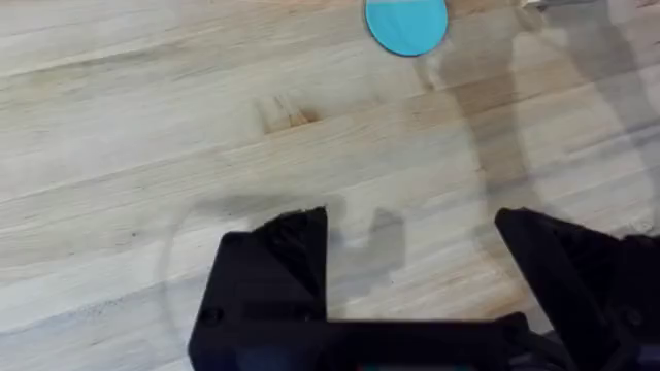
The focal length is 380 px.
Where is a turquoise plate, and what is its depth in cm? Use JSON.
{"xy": [406, 24], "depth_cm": 50.7}
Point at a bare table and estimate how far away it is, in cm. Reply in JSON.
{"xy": [155, 134], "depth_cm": 44.9}
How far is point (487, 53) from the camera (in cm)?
52.9
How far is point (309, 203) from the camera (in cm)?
47.1
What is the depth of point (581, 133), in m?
0.543
